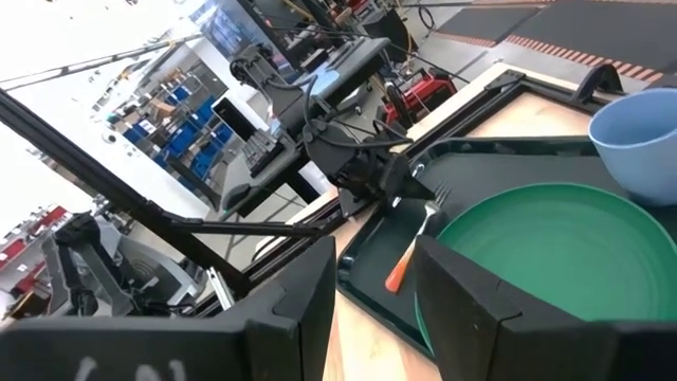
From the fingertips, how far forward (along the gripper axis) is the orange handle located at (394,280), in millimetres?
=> 340 millimetres
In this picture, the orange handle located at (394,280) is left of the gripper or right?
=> right
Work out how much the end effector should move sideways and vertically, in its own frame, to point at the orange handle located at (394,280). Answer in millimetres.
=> 67 millimetres to the right, 249 millimetres down
